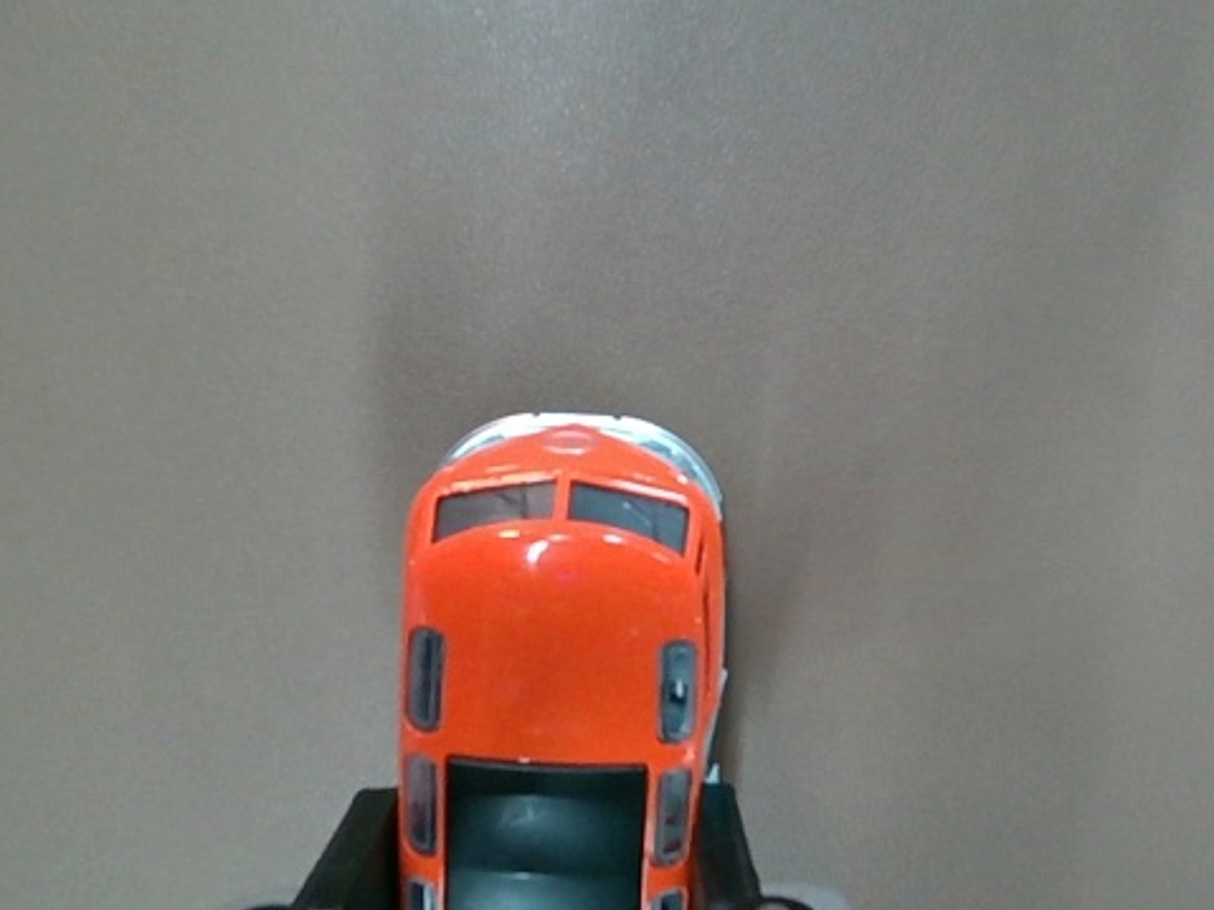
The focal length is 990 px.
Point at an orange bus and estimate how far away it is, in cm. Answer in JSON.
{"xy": [563, 543], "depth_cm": 13.2}
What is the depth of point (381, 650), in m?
0.189
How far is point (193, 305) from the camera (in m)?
0.182
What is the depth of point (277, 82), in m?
0.177
